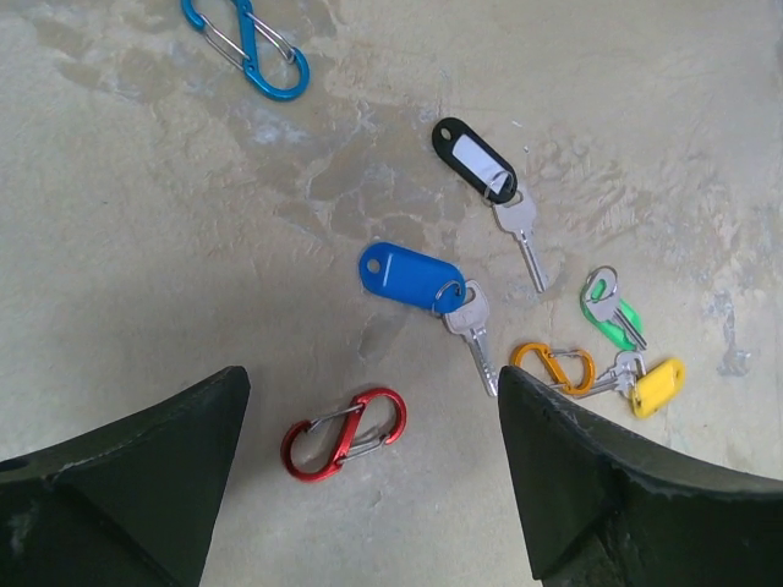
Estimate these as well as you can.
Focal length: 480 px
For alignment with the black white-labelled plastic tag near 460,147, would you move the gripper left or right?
right
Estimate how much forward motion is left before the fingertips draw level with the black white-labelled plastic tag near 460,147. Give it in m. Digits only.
0.112
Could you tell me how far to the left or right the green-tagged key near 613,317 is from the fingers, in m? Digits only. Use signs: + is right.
0.122
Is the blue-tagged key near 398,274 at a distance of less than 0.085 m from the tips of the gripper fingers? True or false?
True.
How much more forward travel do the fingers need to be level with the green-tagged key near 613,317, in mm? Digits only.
78
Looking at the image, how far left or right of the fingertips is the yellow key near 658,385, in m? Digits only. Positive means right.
0.151
